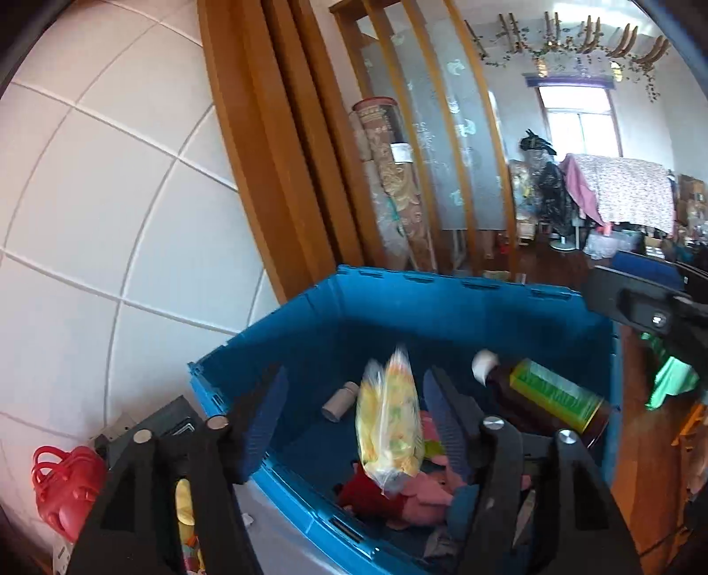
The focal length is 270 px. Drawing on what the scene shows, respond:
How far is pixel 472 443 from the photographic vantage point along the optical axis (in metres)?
0.072

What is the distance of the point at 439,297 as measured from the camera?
458 millimetres

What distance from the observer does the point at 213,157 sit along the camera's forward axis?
2.166 feet

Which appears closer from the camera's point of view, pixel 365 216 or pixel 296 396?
pixel 296 396

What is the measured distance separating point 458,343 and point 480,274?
1091mm

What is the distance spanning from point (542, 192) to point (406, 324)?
3472mm

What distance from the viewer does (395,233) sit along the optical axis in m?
1.090

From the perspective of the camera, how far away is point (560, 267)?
2422mm

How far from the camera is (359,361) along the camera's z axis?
2.266 feet

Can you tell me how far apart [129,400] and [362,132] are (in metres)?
1.290

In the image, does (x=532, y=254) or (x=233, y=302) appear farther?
(x=532, y=254)

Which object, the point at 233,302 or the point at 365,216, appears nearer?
the point at 233,302

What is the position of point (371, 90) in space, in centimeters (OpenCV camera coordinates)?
(10.5, -115.7, 117.3)

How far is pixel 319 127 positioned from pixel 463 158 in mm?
763

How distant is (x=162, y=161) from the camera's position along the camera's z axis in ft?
1.776

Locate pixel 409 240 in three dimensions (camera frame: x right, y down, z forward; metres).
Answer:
(0.252, -0.263, 1.183)

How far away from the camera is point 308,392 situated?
58.6 centimetres

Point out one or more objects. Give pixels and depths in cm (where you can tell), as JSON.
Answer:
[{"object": "snack packet", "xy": [390, 425]}, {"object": "blue crate", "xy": [443, 292], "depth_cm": 44.9}]
